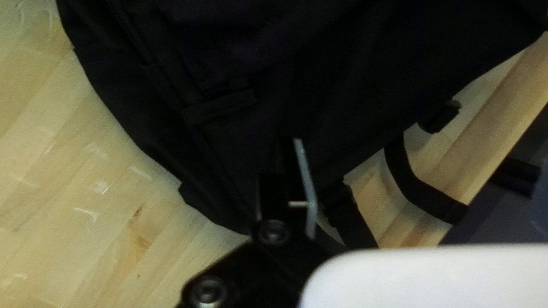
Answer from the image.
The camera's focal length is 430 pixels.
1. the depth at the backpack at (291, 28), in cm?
That's 25.6 cm.
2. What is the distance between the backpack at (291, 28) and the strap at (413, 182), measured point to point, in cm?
22.7 cm
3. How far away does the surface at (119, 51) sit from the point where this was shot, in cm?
27.1 cm, roughly.
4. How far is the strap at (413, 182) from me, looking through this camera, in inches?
Approximately 16.5 in.
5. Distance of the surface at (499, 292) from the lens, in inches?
About 3.2 in from the camera.
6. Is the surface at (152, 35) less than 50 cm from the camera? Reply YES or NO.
YES.
